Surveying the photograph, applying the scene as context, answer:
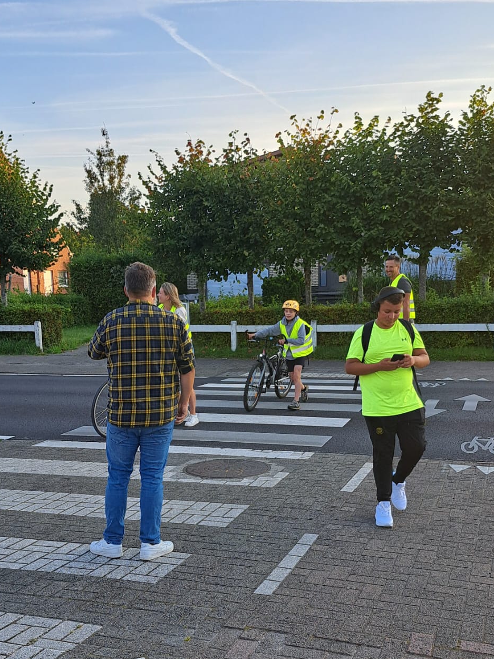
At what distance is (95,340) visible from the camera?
5.54m

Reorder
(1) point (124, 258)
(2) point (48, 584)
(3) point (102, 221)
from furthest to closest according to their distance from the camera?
(3) point (102, 221) > (1) point (124, 258) > (2) point (48, 584)

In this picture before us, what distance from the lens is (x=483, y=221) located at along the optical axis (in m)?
21.0

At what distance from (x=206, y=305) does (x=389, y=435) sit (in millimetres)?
21544

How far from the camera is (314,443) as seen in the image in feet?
32.7

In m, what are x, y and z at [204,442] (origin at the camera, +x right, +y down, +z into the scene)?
(-0.54, 1.44, 10.09)

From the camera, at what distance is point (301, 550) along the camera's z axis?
18.8 feet

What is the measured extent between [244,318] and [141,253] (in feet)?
37.0

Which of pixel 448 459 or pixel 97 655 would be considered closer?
pixel 97 655

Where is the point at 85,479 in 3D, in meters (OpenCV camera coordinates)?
(-1.67, 1.55, 8.21)

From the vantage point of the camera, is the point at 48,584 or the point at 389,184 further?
the point at 389,184

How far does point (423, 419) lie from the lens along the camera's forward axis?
646 centimetres

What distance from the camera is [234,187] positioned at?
82.1 ft

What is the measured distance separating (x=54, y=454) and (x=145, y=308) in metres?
4.77

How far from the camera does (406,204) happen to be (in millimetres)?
21600

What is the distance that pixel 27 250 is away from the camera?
2560 cm

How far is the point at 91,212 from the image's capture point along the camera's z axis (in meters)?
46.2

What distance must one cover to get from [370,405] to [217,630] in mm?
2581

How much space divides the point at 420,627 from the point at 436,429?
6646mm

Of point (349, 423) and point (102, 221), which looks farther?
point (102, 221)

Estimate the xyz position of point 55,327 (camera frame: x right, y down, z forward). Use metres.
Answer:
(-5.91, -0.05, 24.96)

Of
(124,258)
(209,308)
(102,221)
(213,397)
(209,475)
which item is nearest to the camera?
(209,475)

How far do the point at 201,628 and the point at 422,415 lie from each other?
286 cm
